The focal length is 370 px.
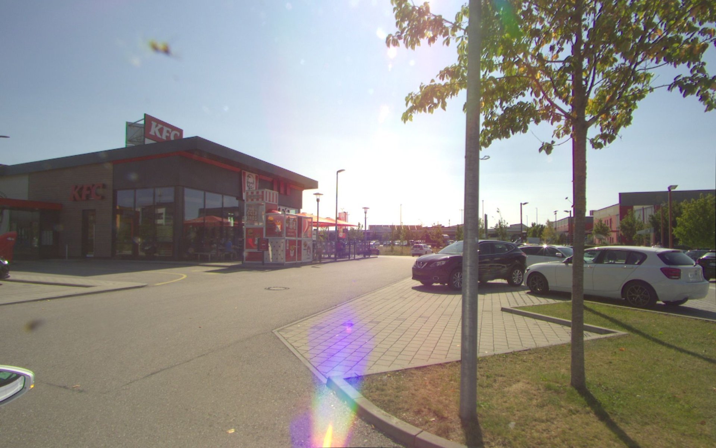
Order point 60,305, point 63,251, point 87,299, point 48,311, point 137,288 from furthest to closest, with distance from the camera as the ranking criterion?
point 63,251 > point 137,288 > point 87,299 > point 60,305 > point 48,311

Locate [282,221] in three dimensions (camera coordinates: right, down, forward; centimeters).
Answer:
(-393, -46, 1902)

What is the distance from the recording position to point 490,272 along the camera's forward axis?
12.1 metres

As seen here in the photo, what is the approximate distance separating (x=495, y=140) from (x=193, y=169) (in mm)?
20510

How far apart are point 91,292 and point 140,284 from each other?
1.54 metres

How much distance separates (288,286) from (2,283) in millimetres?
8541

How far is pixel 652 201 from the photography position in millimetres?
73348

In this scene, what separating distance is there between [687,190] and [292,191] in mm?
80736

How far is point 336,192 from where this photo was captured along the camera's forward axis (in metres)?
24.8

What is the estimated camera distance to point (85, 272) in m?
14.5

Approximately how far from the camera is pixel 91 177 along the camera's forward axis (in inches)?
897

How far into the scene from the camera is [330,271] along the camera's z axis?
57.1 feet

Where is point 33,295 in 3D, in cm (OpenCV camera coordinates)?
(-772, 146, 868)

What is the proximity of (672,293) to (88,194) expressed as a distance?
91.7ft

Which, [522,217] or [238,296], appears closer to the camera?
[238,296]

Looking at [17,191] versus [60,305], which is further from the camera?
[17,191]

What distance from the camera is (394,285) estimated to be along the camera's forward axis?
43.5ft

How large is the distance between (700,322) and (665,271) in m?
1.48

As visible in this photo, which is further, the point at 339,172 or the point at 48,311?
the point at 339,172

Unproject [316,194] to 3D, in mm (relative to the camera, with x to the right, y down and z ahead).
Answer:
(-2609, -2154, 22459)

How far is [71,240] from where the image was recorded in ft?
76.3

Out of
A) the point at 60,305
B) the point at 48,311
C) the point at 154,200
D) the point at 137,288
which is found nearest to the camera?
the point at 48,311

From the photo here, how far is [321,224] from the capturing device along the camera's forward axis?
28.2 m
